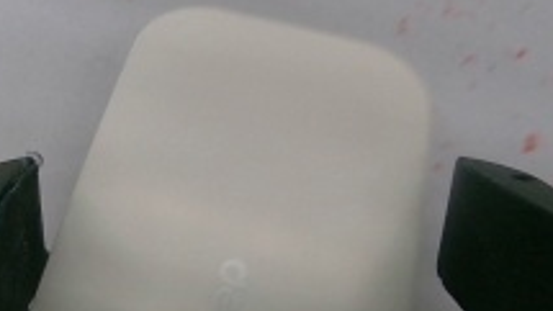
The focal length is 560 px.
Operator: Camera-to-white eraser near (245, 263) range? Answer in centimetres.
Robot: Approx. 8.6 cm
Operator: How far away does pixel (307, 250) sit from the point where this was shot? Answer in centimetres.
Robot: Approx. 8.8 cm
Operator: Estimate depth: pixel (384, 181). Answer in centimetres.
Robot: Approx. 9.3 cm
Operator: Tell me how far into the scene pixel (338, 289) sits, measured from the camera. Answer in centimetres.
Robot: Approx. 8.7 cm
Operator: distance between the white eraser near (245, 263) and pixel (353, 307)? Answer in centimetres.
Robot: Approx. 1.8 cm
Operator: distance from camera to pixel (250, 191)? Answer in centimetres.
Robot: Approx. 8.9 cm
Operator: How much distance lies between pixel (384, 181) and pixel (271, 212), point to point? Answer in centimetres.
Robot: Approx. 1.9 cm
